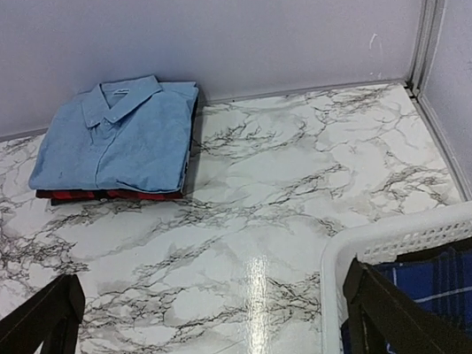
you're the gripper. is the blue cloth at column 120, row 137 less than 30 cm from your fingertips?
No

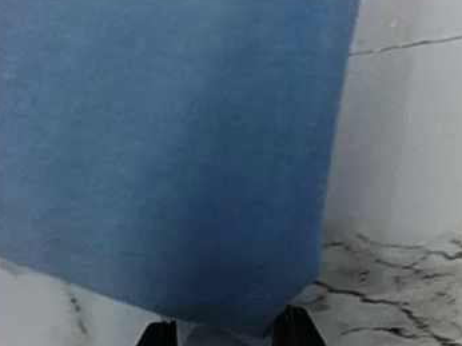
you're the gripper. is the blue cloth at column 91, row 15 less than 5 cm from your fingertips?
No

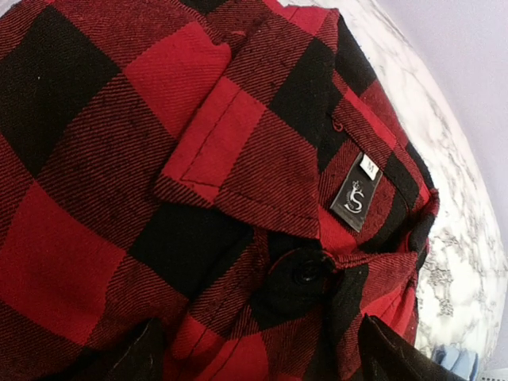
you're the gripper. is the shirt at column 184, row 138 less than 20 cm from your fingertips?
Yes

